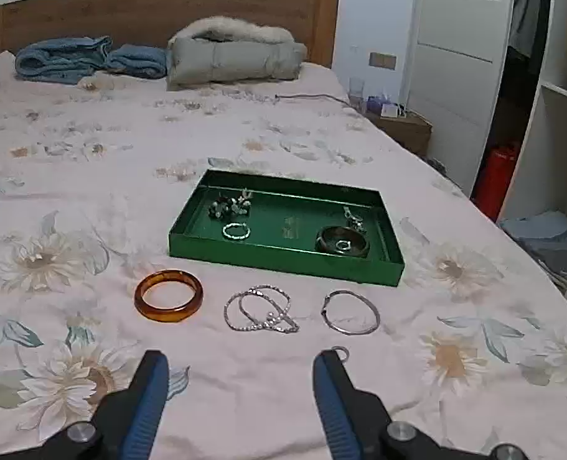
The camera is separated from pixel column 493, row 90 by 138 cm.
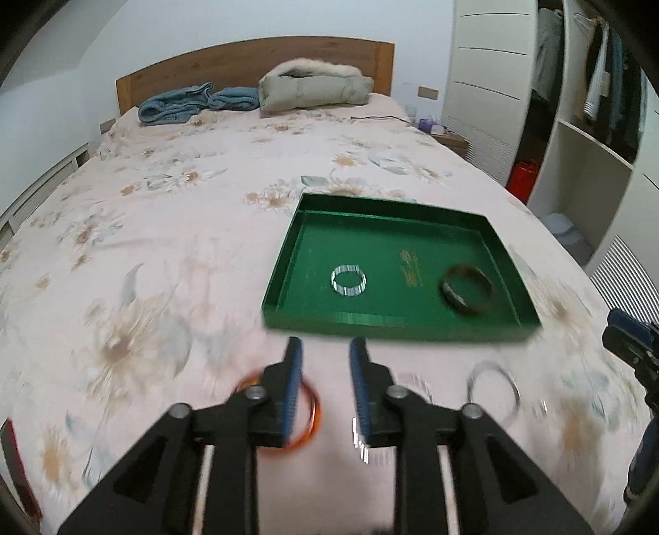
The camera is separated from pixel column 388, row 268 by 30 cm.
